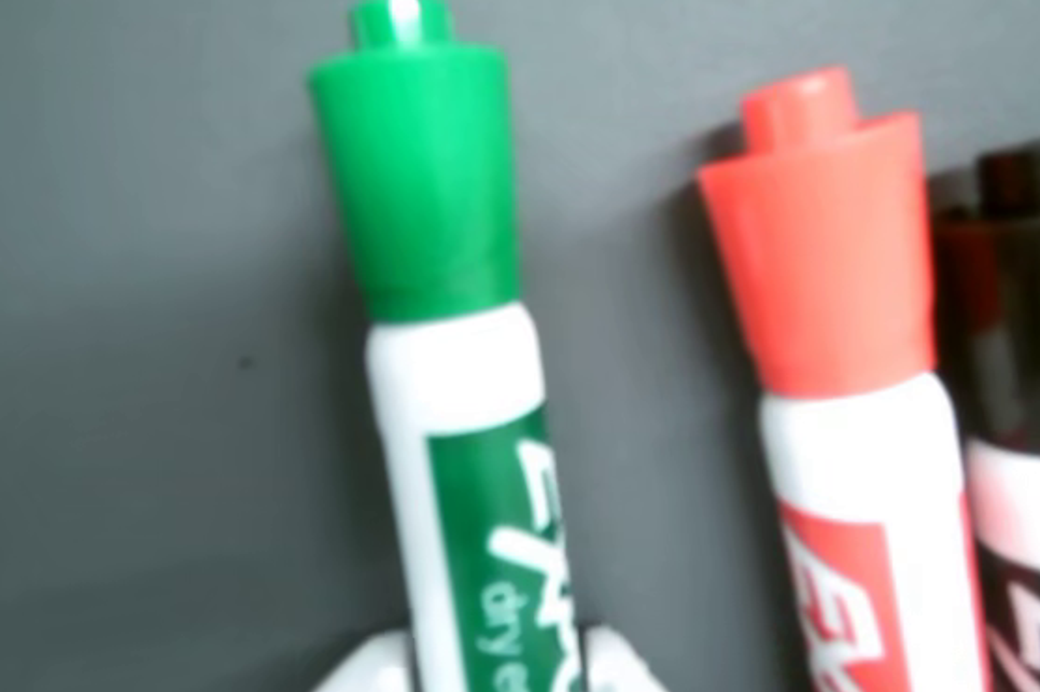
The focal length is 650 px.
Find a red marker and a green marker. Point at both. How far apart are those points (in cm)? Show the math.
Red marker: at (818, 215), depth ≈ 5.5 cm
Green marker: at (411, 105), depth ≈ 4.9 cm
Gap in the image plane ≈ 3.4 cm
Depth gap = 5.5 − 4.9 = 0.6 cm
Straight-line distance = √(gap in the image plane² + depth gap²) = √(3.4² + 0.6²) = 3.5 cm
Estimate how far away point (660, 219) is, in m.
0.071
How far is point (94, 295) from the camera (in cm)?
7.5
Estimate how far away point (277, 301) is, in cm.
7.5
